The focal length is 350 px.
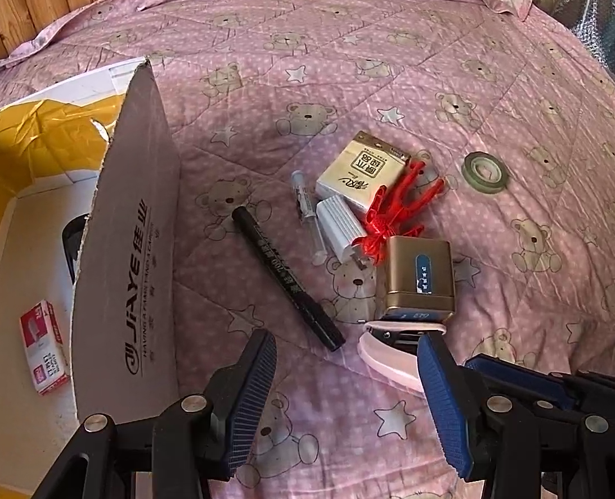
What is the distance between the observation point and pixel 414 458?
0.196m

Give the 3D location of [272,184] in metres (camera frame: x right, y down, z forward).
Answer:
(-0.032, -0.057, 0.301)

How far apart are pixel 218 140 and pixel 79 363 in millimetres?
262

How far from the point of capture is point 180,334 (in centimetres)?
23.8

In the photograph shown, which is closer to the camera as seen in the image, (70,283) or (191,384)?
(191,384)

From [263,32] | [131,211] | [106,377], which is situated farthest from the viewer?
[263,32]

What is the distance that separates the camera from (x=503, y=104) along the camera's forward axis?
0.375 m

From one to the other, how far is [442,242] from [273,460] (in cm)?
18.8

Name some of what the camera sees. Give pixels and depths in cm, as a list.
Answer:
- cardboard box (133, 272): 17.9 cm
- tape roll (485, 171): 31.5 cm

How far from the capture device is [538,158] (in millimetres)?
331

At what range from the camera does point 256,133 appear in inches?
12.95

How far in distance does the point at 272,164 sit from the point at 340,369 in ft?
0.620

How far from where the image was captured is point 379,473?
7.55 inches

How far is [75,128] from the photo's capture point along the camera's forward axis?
9.50 inches

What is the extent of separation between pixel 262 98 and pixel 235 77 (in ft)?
0.186

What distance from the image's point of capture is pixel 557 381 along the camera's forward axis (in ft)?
0.402

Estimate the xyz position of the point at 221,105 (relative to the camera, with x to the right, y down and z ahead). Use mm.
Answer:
(-97, -155, 346)
